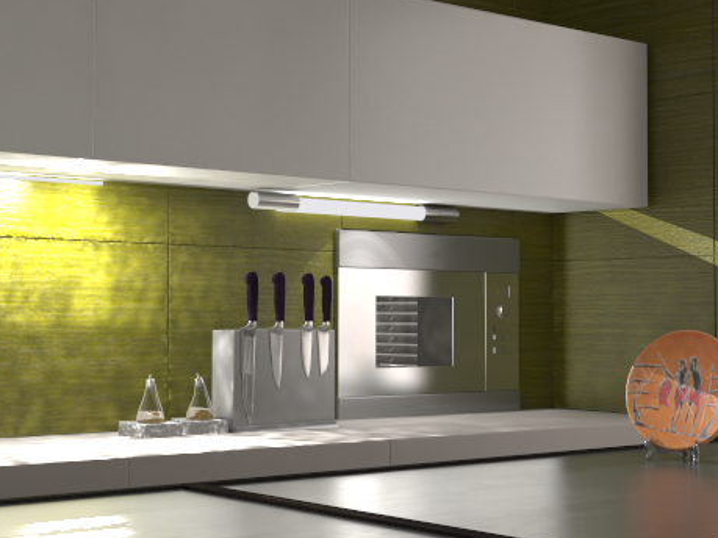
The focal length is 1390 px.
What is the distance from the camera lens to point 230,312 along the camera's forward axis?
3.20 meters

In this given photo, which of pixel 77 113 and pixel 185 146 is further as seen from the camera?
pixel 185 146

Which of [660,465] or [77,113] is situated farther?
[77,113]

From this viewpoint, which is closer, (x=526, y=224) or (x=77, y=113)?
(x=77, y=113)

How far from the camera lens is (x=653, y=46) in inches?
147

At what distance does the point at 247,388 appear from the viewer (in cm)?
304

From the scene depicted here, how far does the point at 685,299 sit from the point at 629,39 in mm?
718

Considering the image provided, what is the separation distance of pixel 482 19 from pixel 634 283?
2.93 feet

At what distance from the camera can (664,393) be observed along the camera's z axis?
214 cm

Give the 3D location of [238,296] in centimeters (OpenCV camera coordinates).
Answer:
(-28, 6, 322)

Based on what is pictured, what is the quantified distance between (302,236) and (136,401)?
61 cm

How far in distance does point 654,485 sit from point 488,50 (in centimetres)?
173

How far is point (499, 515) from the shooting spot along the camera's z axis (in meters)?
1.50

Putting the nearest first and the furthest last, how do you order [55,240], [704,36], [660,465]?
[660,465] < [55,240] < [704,36]

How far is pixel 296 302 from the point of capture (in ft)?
10.9

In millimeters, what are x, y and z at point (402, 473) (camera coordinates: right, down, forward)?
(58, 275, 1882)

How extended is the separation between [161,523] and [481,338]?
2414 mm

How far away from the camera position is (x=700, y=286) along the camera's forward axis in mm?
3623

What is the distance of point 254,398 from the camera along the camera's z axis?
10.0 ft

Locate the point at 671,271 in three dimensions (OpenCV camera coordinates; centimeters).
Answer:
(81, 1, 369)

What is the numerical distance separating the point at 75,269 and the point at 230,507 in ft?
4.91

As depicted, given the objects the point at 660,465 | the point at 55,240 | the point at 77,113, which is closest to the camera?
the point at 660,465

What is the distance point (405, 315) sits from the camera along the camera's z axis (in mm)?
3566
